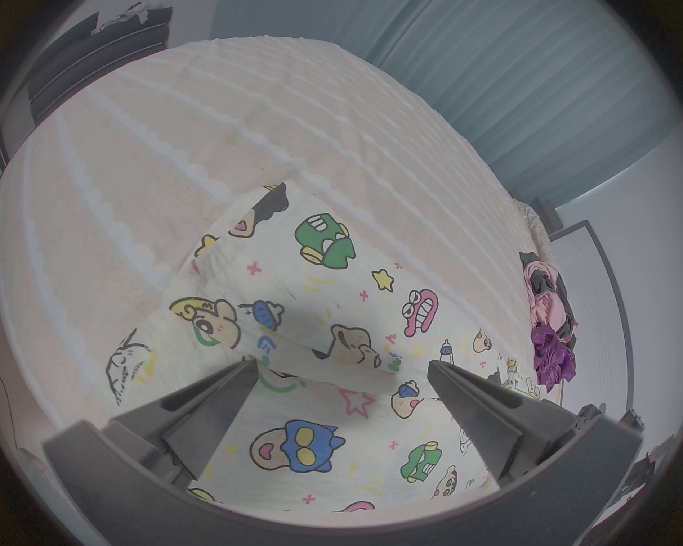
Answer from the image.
Depth estimate for pixel (313, 418), please.

Approx. 10.0 cm

Pixel (300, 181) — depth?

Approx. 16.5 cm

Report the point-to-point distance between pixel (386, 302) and pixel (351, 265).

Approx. 4.6 cm

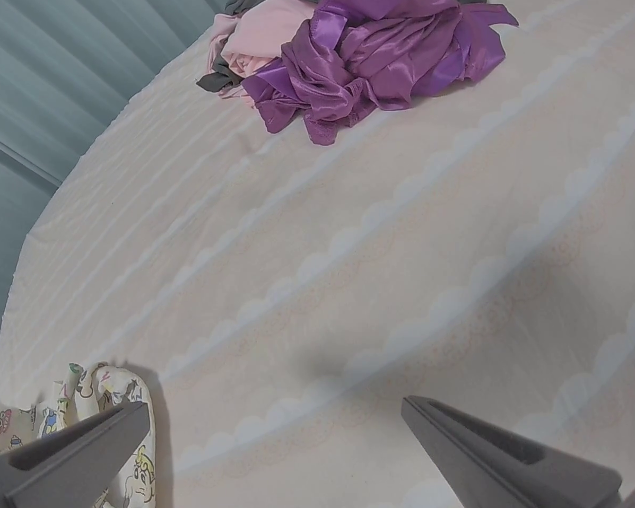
Depth estimate for pixel (412, 408), please.

Approx. 8.5 cm

Pixel (423, 423) — depth?

Approx. 7.9 cm

Report the point-to-point distance between pixel (412, 408) and pixel (226, 72).

Approx. 43.8 cm

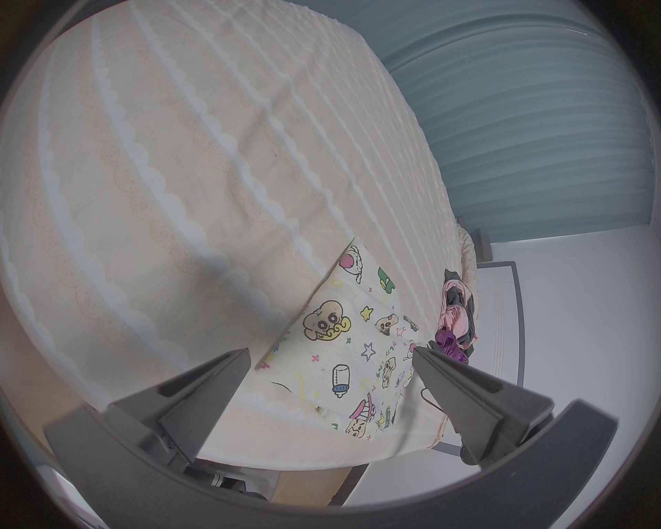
Depth estimate for pixel (362, 173), please.

Approx. 29.6 cm

Pixel (427, 238) — depth?

Approx. 52.8 cm

Report the point-to-point distance between pixel (354, 394) and pixel (362, 173).

Approx. 33.1 cm

